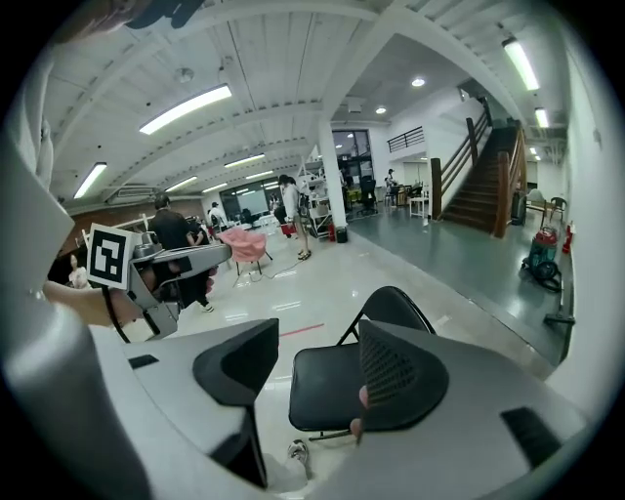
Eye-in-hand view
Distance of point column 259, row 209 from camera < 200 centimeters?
No.
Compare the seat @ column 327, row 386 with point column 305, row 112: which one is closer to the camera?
Depth-wise, of the seat @ column 327, row 386 and point column 305, row 112, the nearer is the seat @ column 327, row 386.
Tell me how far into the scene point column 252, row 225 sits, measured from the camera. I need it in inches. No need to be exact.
Point column 252, row 225 appears at a camera distance of 186 inches.
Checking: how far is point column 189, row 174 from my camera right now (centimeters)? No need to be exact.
In this image, the depth of point column 189, row 174 is roughly 350 centimeters.
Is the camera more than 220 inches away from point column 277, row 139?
No.
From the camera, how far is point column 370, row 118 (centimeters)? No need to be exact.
Relative to the camera, point column 370, row 118 sits at a depth of 356 centimeters.
